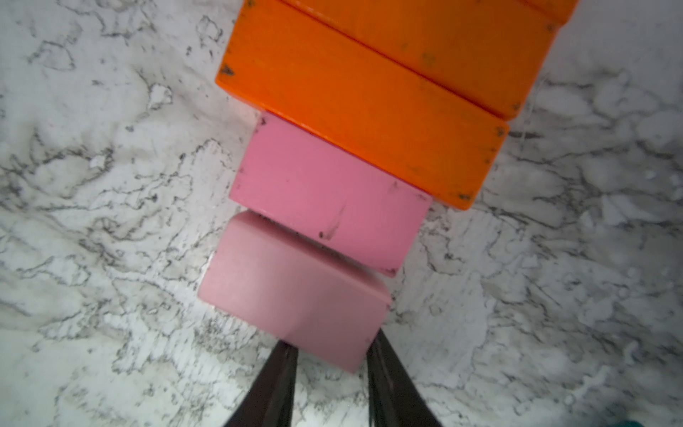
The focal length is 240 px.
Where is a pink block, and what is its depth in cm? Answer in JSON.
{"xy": [302, 181], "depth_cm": 7.6}
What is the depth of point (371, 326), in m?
0.080
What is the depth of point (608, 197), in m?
0.091
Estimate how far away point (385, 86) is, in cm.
7.3
